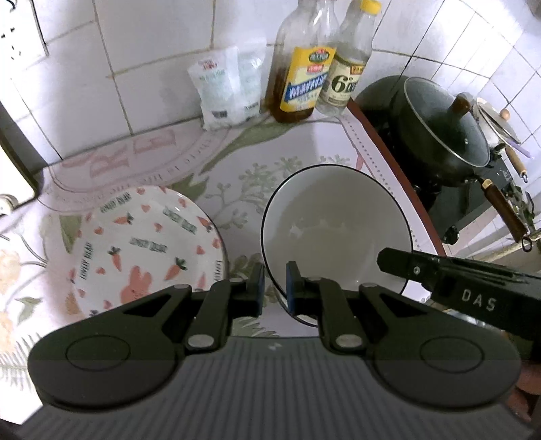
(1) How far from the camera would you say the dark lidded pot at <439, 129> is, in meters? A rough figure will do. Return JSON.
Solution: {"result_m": 0.38}
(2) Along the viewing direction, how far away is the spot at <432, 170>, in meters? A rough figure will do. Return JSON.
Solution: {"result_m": 0.42}
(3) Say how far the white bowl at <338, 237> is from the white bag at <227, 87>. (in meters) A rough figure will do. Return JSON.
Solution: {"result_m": 0.28}
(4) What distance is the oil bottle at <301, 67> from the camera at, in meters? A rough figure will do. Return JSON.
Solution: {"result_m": 0.33}
